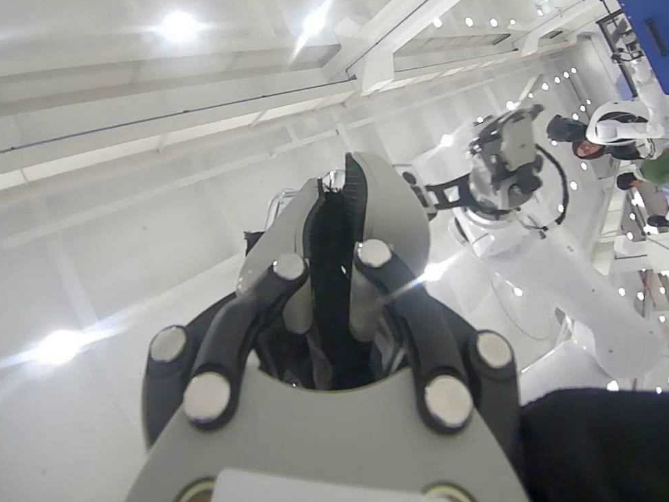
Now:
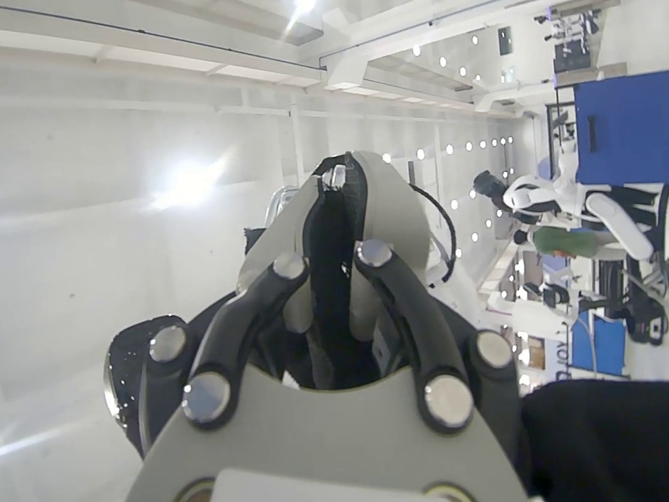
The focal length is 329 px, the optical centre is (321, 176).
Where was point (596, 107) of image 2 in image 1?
[648, 8]
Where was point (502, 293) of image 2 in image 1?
[627, 235]
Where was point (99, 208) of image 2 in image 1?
[199, 275]
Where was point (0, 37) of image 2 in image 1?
[76, 160]
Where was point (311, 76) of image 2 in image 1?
[344, 90]
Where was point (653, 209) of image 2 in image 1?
out of view
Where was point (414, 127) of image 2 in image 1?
[465, 97]
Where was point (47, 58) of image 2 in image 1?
[118, 163]
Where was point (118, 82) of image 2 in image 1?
[179, 161]
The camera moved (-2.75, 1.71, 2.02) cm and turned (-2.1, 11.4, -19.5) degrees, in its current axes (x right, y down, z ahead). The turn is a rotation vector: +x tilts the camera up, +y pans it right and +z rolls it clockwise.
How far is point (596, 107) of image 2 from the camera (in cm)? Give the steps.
Same point in image 1: (648, 8)
Lens distortion: too large to triangulate
Depth: about 120.0 cm
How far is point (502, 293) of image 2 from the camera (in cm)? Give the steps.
Same point in image 1: (627, 235)
Lens distortion: too large to triangulate
Depth: about 660.2 cm
